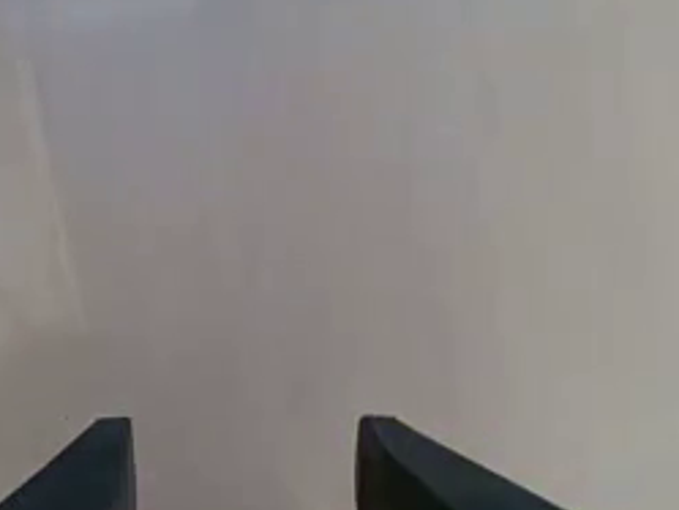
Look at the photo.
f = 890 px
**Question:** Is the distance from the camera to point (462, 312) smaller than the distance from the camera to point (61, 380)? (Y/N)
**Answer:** N

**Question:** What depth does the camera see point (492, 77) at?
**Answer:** 27.0cm

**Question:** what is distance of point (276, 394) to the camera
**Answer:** 24.1cm

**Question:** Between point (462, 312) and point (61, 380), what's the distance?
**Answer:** 11.3cm

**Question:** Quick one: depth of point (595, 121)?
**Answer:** 27.8cm

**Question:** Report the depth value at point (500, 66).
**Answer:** 27.1cm

